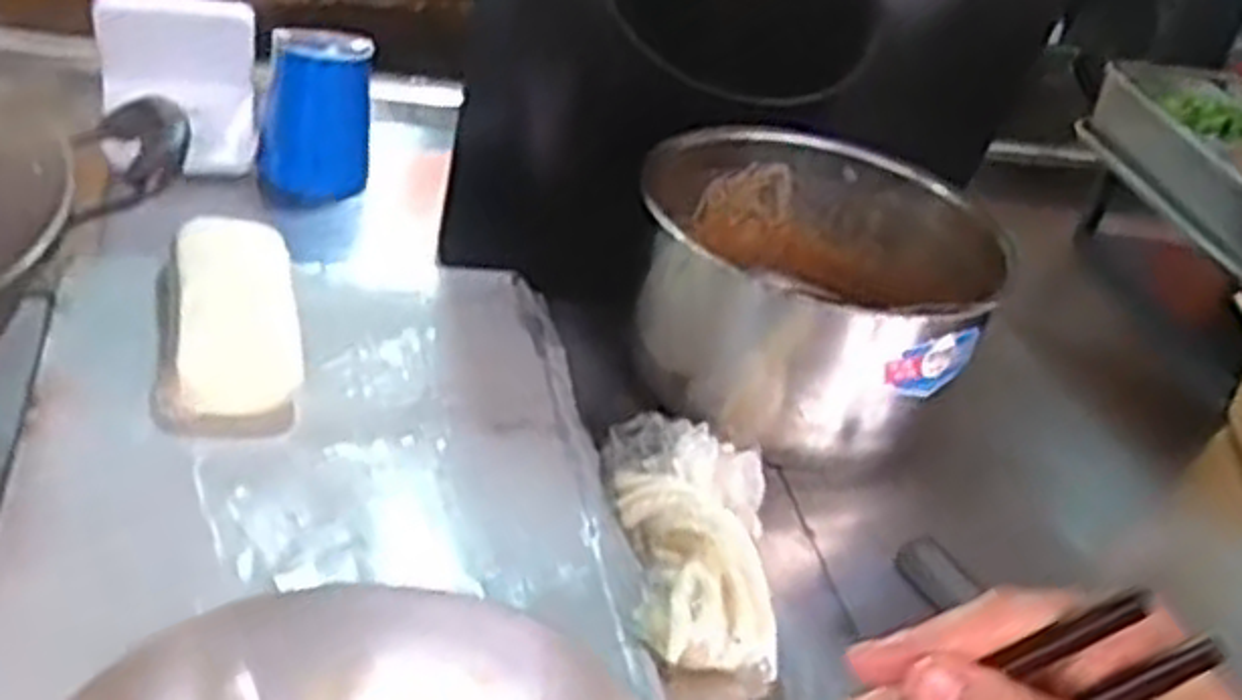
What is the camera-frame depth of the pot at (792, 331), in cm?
88.6
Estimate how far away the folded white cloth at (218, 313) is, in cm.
80.4
